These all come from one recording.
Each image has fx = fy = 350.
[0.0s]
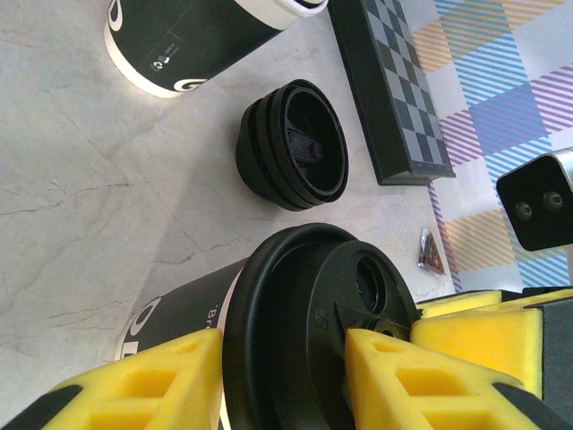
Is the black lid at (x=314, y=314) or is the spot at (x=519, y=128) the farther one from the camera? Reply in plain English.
Ranking the black lid at (x=314, y=314) and the spot at (x=519, y=128) by depth, the farther comes out as the spot at (x=519, y=128).
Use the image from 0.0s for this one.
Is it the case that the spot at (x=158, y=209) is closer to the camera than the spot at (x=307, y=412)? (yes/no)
no
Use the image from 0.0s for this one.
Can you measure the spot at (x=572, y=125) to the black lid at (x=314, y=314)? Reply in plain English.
A string stretched from the spot at (x=572, y=125) to the black lid at (x=314, y=314) would measure 59.4 cm.
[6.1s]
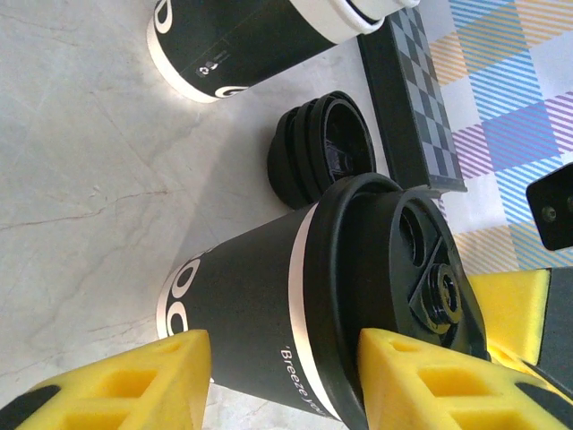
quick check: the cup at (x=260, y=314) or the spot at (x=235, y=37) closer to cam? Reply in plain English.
Between the cup at (x=260, y=314) and the spot at (x=235, y=37), the one closer to the camera is the cup at (x=260, y=314).
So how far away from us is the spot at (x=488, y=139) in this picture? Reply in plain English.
The distance between the lens and the spot at (x=488, y=139) is 58.0 cm.
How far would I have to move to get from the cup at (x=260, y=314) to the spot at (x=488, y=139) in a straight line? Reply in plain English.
A string stretched from the cup at (x=260, y=314) to the spot at (x=488, y=139) would measure 60.8 cm.
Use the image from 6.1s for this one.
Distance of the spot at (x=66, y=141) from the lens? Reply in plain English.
The estimated depth of the spot at (x=66, y=141) from the camera is 15.4 cm.
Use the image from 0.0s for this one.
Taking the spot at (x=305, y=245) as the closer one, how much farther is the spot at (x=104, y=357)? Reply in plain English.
Taking the spot at (x=305, y=245) as the reference, the spot at (x=104, y=357) is farther away by 4.0 cm.
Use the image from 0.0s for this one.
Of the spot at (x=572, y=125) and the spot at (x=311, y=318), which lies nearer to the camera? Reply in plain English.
Between the spot at (x=572, y=125) and the spot at (x=311, y=318), the lens is nearest to the spot at (x=311, y=318).
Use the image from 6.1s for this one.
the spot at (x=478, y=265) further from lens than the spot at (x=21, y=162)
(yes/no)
yes
